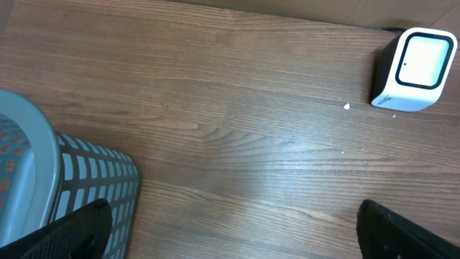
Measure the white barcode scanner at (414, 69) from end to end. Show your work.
Actual span ~ 14.0 cm
Opposite edges: (406, 111), (423, 28)
Apparent span = sqrt((423 - 406)**2 + (111 - 28)**2) = 85 px
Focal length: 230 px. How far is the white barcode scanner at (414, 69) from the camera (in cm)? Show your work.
Depth = focal length * actual span / apparent span = 230 * 14.0 / 85 = 37.9 cm
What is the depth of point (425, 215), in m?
0.414
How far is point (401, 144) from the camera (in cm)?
43.5
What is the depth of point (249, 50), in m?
0.480
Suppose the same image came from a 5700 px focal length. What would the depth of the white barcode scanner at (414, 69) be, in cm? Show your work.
Depth = focal length * actual span / apparent span = 5700 * 14.0 / 85 = 938.8 cm
